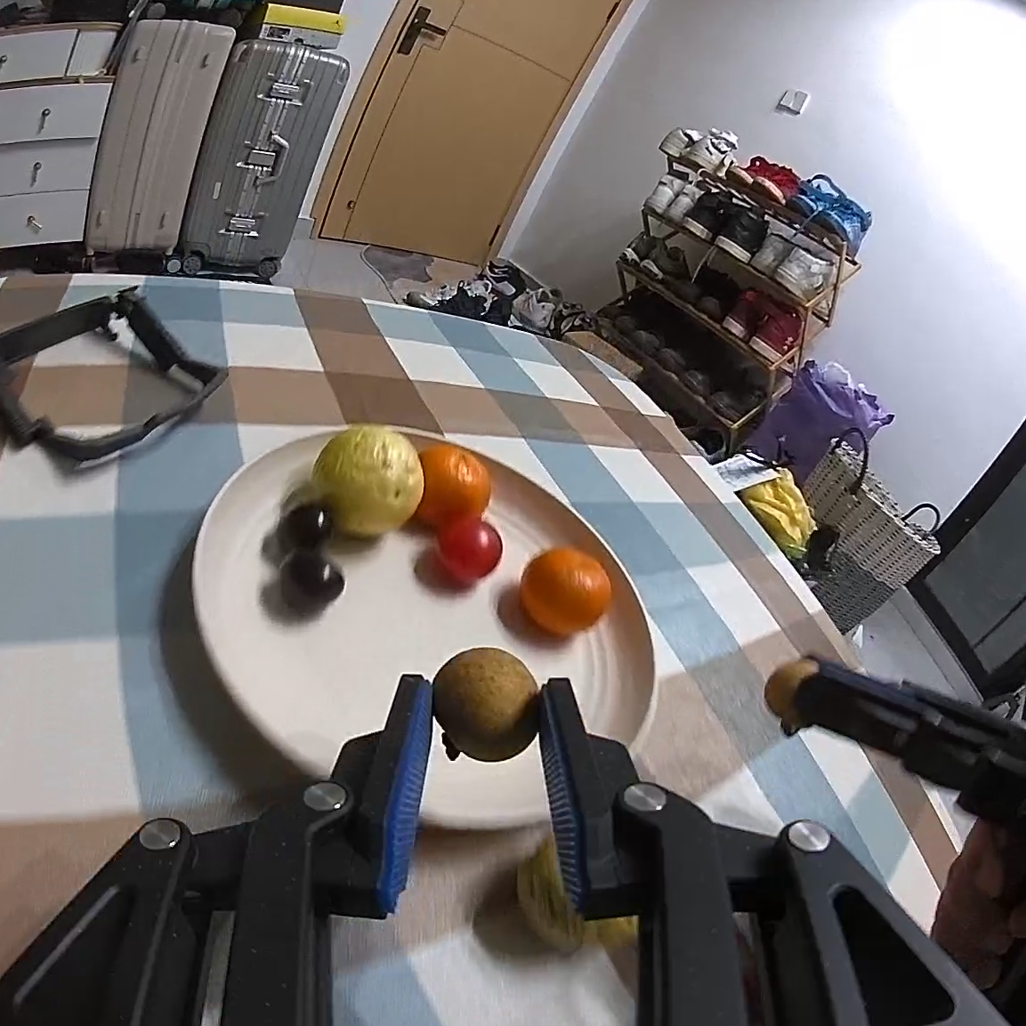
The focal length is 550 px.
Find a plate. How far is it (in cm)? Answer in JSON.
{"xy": [251, 651], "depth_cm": 20.9}
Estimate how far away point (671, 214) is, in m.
1.592
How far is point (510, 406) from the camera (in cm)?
47.3
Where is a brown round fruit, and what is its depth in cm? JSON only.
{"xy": [484, 715], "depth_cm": 12.3}
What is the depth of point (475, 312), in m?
1.833
